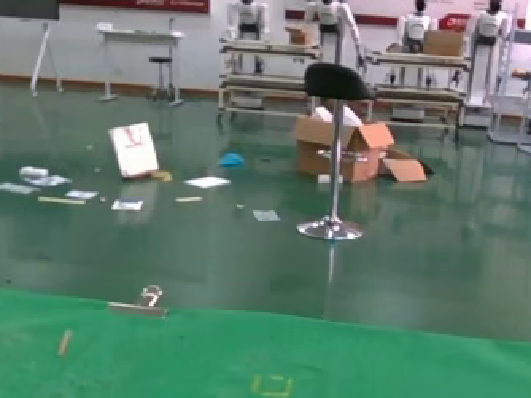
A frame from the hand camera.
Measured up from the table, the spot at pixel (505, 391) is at 0 mm.
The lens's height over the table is 351 mm.
